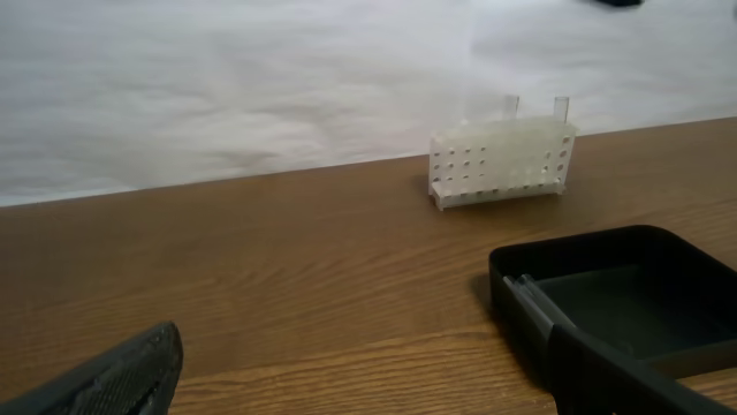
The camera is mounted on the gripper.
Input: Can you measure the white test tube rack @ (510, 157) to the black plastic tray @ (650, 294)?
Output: Estimated: 21.2 centimeters.
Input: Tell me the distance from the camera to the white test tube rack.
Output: I'd estimate 47.4 centimeters.
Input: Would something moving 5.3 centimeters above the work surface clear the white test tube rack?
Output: No.
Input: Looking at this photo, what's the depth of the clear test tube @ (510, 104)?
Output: I'd say 63.9 centimeters.
